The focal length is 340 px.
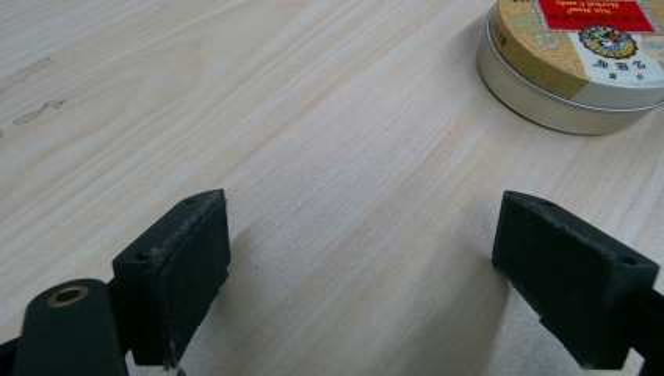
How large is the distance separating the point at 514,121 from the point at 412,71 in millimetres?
45

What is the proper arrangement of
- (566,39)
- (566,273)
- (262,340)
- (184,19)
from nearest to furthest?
(566,273)
(262,340)
(566,39)
(184,19)

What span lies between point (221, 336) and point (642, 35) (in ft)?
0.554

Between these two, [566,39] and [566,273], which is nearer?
[566,273]

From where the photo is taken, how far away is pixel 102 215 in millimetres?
112

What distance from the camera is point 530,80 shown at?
0.384 feet

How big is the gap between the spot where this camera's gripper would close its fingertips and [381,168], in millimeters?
18

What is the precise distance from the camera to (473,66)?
0.144 m

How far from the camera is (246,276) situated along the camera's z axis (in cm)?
10.2

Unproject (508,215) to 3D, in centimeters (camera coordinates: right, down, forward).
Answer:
(4.4, 0.7, 8.5)

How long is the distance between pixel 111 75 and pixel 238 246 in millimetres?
98

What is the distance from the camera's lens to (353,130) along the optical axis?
0.420 ft

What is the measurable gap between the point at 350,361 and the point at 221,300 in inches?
1.60

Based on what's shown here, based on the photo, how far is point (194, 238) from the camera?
0.236ft

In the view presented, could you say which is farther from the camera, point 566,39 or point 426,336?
point 566,39

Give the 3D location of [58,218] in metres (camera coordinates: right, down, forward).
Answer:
(-0.090, 0.010, 0.111)

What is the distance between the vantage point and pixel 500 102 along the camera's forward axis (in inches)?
5.28

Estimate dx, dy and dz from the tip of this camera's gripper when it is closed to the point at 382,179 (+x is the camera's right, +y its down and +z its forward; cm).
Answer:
(0.8, -1.1, 0.5)

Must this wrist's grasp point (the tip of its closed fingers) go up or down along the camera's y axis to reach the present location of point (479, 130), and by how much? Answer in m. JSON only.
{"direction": "up", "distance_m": 0.029}

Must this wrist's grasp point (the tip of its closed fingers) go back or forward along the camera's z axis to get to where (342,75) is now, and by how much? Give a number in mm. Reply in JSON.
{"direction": "forward", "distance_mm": 28}

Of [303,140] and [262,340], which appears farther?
[303,140]

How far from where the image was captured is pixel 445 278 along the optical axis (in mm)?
102

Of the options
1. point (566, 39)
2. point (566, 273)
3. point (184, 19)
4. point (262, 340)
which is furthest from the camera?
point (184, 19)

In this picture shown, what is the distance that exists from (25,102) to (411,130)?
153 mm

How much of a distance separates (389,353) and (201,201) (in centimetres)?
6.4

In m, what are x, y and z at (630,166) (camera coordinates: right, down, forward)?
(0.107, -0.008, 0.121)

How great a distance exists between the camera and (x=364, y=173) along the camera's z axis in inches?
4.70
